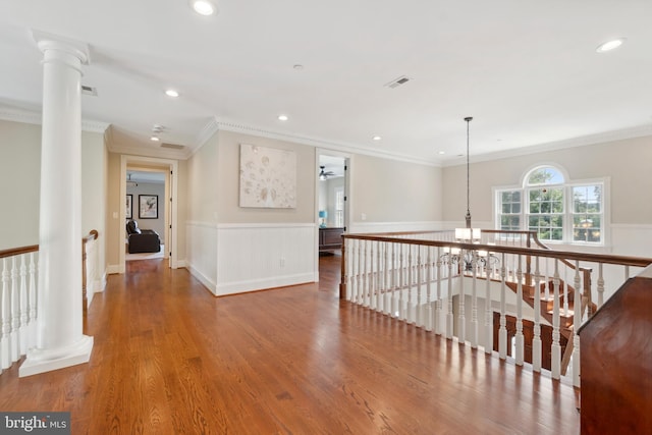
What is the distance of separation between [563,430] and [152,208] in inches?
523

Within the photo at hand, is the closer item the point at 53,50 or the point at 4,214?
the point at 53,50

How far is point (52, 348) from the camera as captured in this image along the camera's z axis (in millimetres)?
2311

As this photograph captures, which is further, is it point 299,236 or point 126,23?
point 299,236

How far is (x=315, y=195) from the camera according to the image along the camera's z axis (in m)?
5.32

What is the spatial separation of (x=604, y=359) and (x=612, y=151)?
608cm

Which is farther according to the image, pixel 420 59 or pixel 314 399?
pixel 420 59

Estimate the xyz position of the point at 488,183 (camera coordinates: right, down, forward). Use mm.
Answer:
(3800, -786, 6863)

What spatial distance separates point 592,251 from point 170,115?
748 centimetres

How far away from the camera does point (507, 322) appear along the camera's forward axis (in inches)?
222

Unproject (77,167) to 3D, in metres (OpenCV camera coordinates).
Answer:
(-2.07, -0.42, 2.45)

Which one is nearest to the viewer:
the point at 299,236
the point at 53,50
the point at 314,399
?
the point at 314,399

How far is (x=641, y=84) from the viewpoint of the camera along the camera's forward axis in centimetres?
319

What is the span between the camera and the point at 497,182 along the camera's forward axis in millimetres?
6695

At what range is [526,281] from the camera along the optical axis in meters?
4.76

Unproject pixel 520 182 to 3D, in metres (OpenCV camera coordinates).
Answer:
(4.17, -0.74, 6.30)

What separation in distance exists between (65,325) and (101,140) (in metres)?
3.34

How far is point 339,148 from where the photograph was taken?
5660 mm

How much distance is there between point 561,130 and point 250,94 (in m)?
5.12

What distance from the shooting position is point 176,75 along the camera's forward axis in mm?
2992

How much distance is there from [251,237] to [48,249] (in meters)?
2.56

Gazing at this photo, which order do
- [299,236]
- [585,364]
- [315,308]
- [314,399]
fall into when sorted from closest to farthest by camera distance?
[585,364] → [314,399] → [315,308] → [299,236]

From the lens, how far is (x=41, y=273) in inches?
91.3
